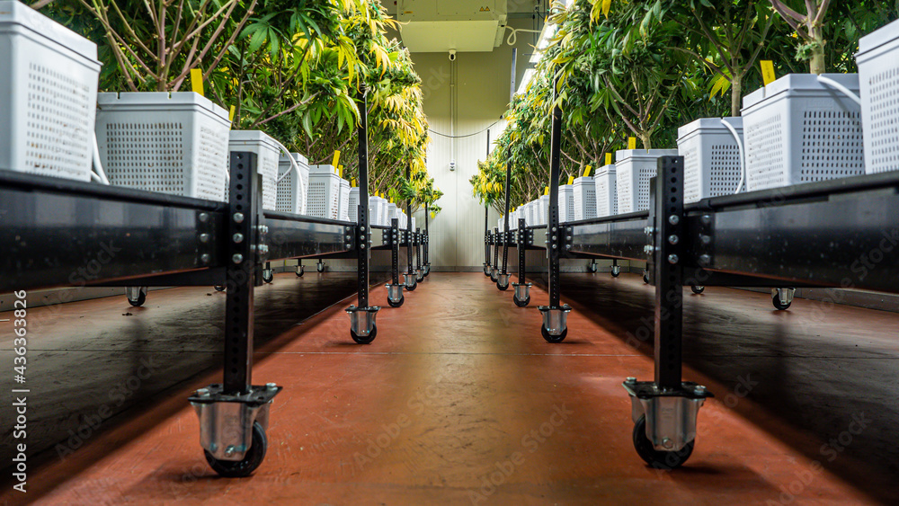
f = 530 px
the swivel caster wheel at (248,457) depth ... 93.5 centimetres
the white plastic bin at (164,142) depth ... 101.7 centimetres
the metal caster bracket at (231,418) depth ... 90.0 centimetres
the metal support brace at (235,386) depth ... 92.6 centimetres
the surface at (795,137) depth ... 91.8 centimetres
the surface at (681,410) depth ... 91.9 centimetres
